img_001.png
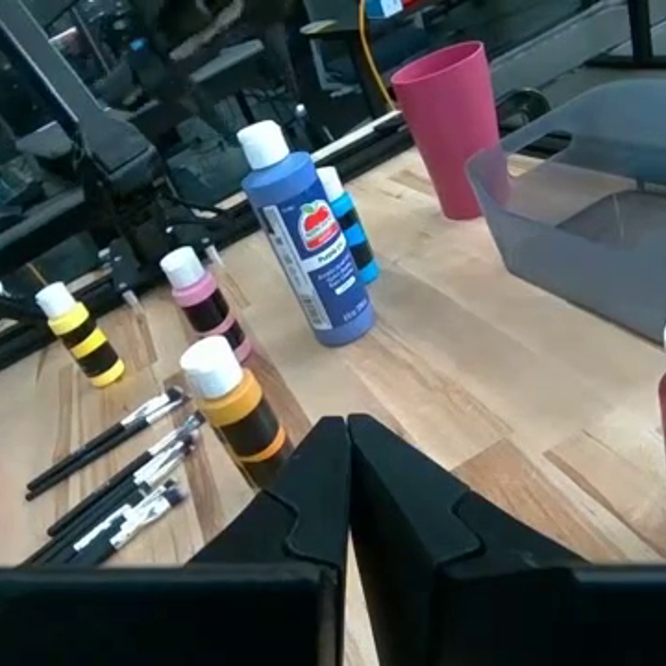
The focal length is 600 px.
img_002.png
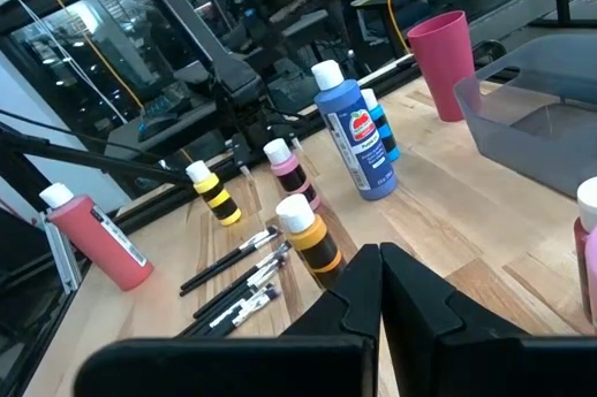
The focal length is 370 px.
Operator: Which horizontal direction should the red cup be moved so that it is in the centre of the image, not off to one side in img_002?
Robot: left
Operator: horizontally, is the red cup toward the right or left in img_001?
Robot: right
